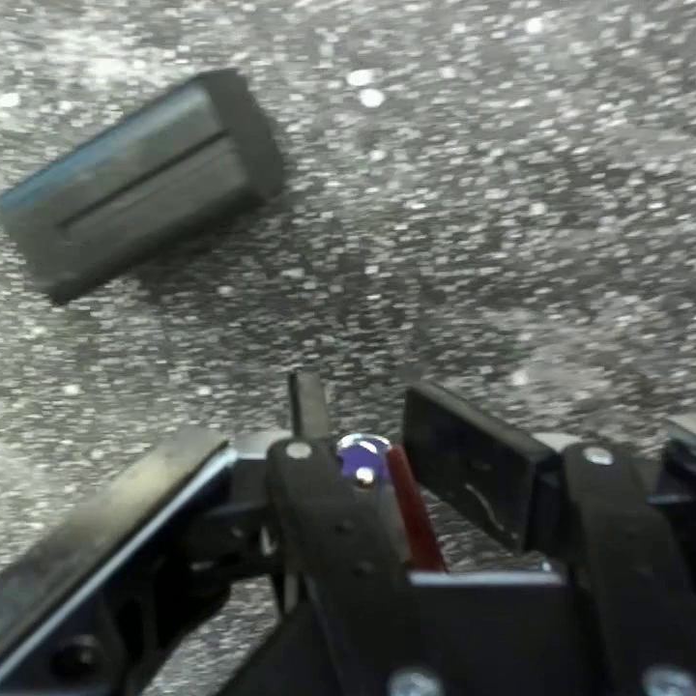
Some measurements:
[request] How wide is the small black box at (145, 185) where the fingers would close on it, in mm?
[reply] 40 mm
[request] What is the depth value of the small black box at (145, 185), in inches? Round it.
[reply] 8 in
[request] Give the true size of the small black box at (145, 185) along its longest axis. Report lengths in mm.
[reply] 93 mm
